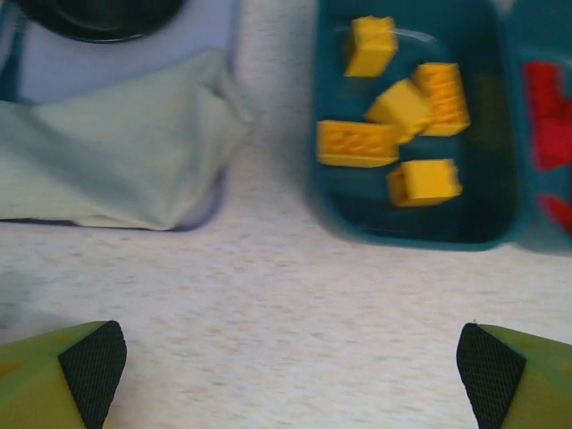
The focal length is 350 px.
What is the current distance between the fingertips and the black round plate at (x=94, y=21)? Round it.
32 centimetres
